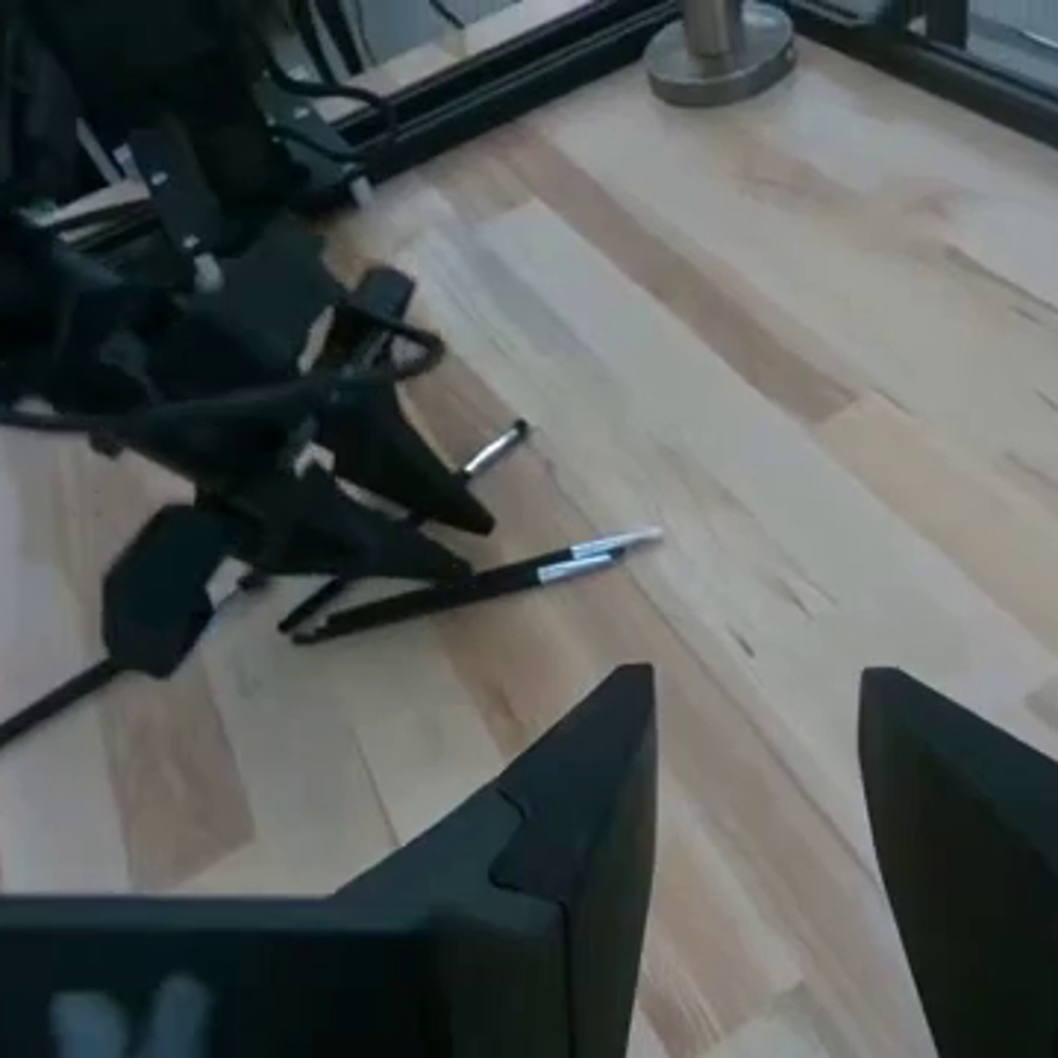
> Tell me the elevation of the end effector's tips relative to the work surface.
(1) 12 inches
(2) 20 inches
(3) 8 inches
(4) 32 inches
3
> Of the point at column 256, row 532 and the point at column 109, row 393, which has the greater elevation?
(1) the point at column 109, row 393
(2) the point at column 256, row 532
1
